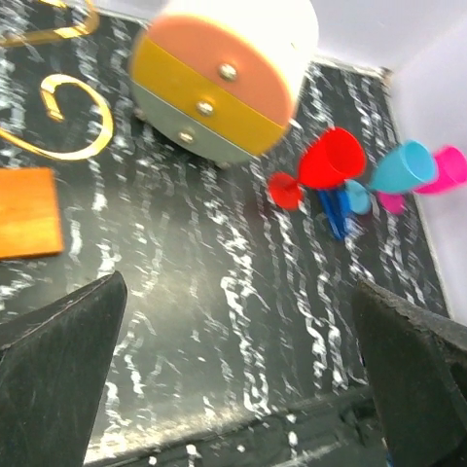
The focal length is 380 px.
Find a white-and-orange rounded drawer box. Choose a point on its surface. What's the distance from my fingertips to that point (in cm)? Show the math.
Where the fingertips would meet: pixel (236, 284), depth ≈ 14.9 cm
White-and-orange rounded drawer box: pixel (219, 65), depth ≈ 47.4 cm
Ahead = object depth − fingertip depth = 47.4 − 14.9 = 32.5 cm
Right of the fingertips ≈ -2.5 cm
Down from the fingertips ≈ -23.2 cm
Straight-line distance = √(ahead² + right² + down²) = √(32.5² + (-2.5)² + (-23.2)²) = 40.0 cm
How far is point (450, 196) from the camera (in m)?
0.891
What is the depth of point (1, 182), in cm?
49.3
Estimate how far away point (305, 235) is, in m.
0.713
